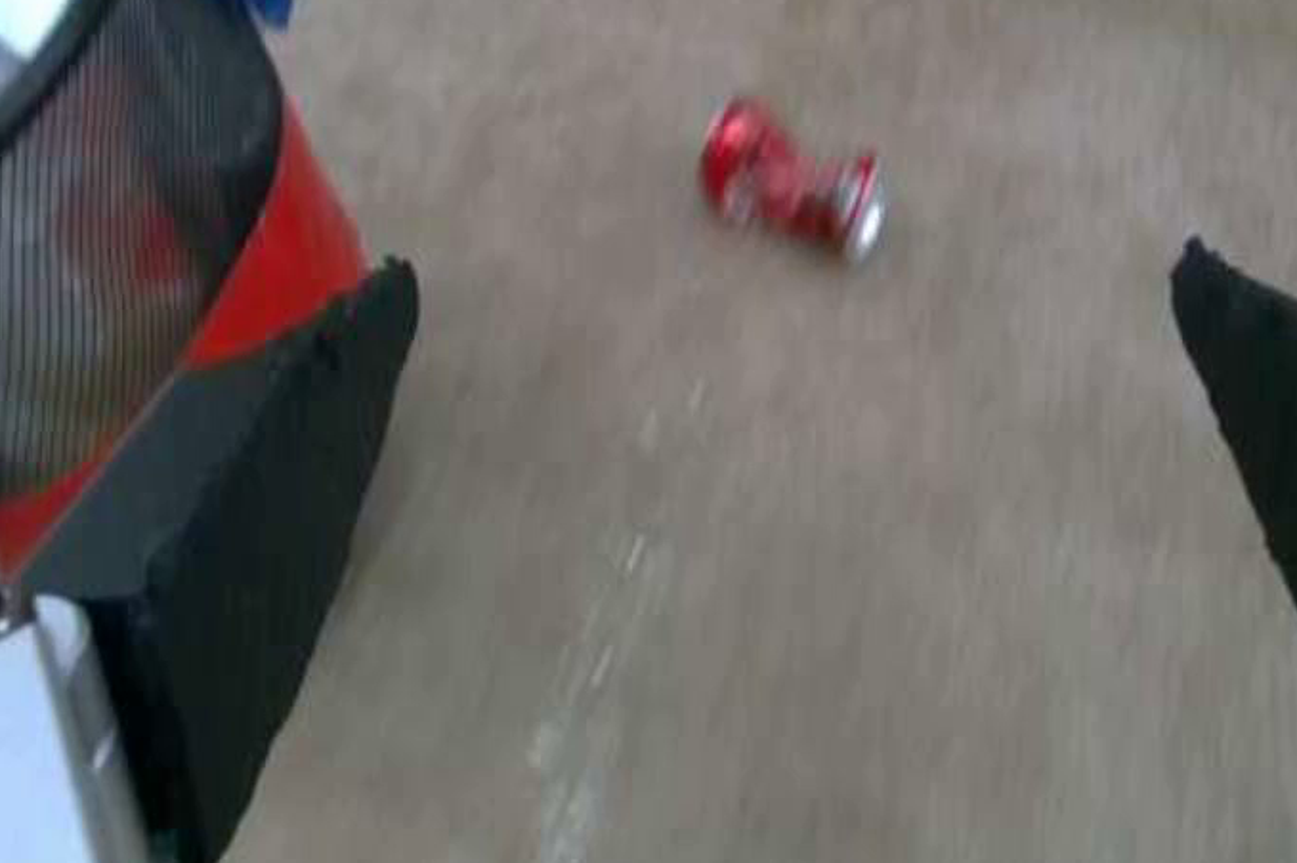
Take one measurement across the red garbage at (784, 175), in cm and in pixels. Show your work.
Physical size ≈ 12.1 cm
Opposite edges: (703, 147), (885, 210)
Apparent size = √((885 − 703)² + (210 − 147)²) = 193 px
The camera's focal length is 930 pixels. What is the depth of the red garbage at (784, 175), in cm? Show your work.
Distance from the camera = focal length × physical size ÷ apparent size = 930 × 12.1 ÷ 193 = 58.3 cm
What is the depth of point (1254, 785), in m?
0.432
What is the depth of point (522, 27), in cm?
75.8
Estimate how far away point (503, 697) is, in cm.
47.4
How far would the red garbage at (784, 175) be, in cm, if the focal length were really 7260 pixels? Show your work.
Distance from the camera = focal length × physical size ÷ apparent size = 7260 × 12.1 ÷ 193 = 455.2 cm
